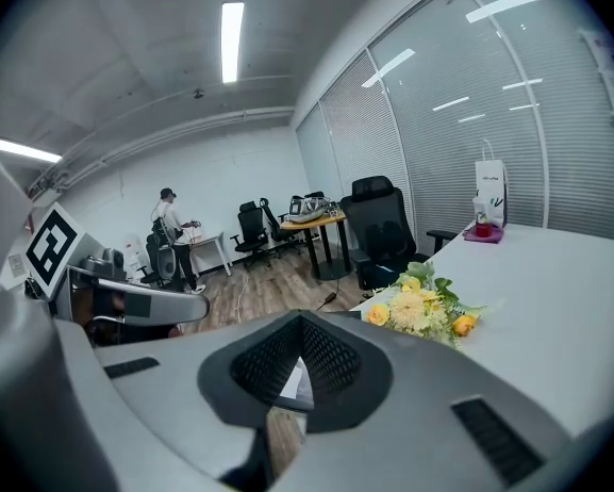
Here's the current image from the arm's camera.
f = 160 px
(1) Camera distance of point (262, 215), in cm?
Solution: roughly 296.4cm
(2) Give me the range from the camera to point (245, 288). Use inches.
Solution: roughly 87.3in
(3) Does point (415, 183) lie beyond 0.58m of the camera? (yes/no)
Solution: yes
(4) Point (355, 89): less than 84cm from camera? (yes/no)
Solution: no
